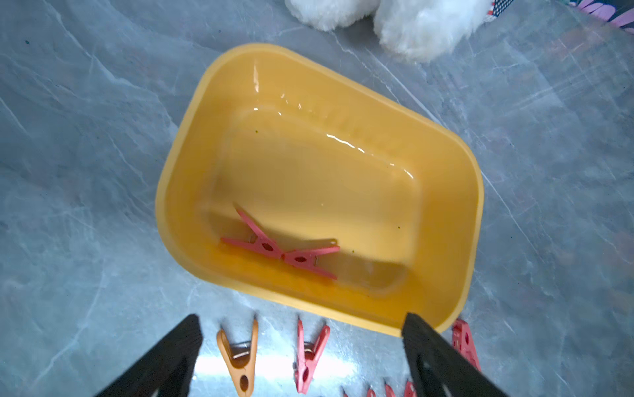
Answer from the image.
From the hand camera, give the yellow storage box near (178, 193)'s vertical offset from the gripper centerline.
Go 2.0 centimeters up.
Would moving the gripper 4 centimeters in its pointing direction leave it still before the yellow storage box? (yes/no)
Yes
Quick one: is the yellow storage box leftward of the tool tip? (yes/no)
Yes
